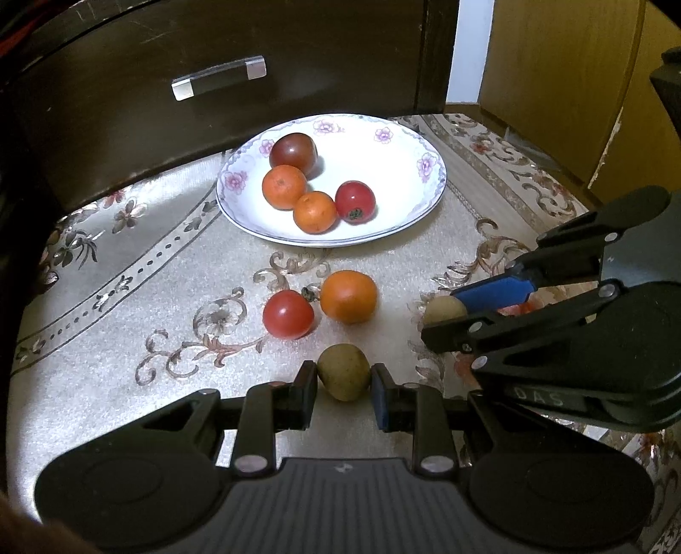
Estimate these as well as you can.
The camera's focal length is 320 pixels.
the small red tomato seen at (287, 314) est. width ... 2.8 cm
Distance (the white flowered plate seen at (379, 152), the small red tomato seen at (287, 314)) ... 18.7 cm
